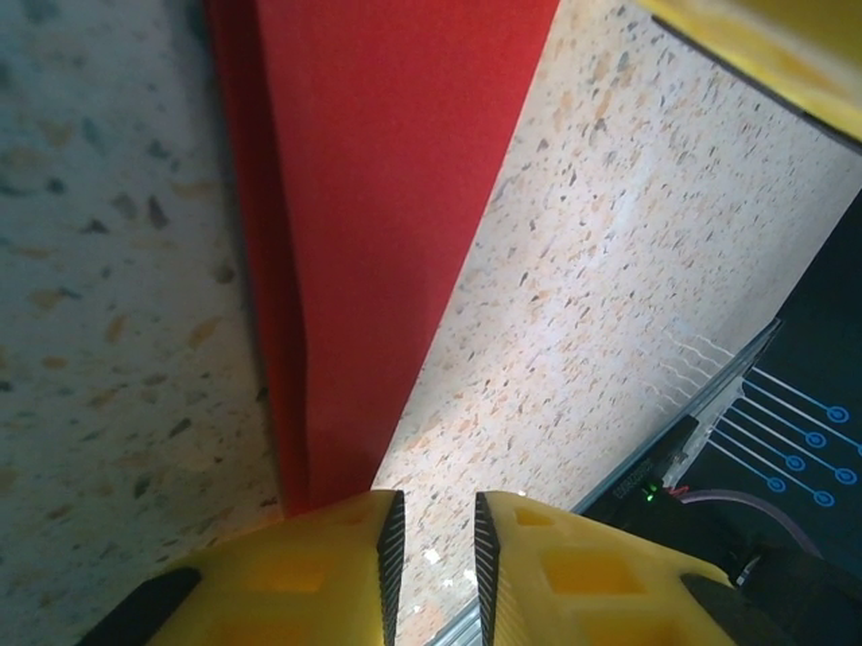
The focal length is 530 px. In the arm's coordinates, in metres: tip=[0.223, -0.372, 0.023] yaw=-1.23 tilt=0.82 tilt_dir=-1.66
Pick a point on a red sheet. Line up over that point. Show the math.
Red sheet: at (372, 108)
Spot straight below the gripper: (392, 469)
Error right in the image ≈ 0.001 m
Error up in the image ≈ 0.070 m
Image right, in the arm's axes = (cos(yaw), sin(yaw)) = (cos(-1.23), sin(-1.23)) = (0.334, -0.942)
Image up, in the arm's axes = (-sin(yaw), cos(yaw)) = (0.942, 0.334)
Move = error right × image right + error up × image up = 0.001 × (0.334, -0.942) + 0.070 × (0.942, 0.334) = (0.066, 0.022) m
New position = tip + move = (0.223, -0.372) + (0.066, 0.022) = (0.289, -0.350) m
Length of the move = √(0.066² + 0.022²) = 0.070 m
Already lined up (within 0.02 m)? 0.070 ≥ 0.02, so no
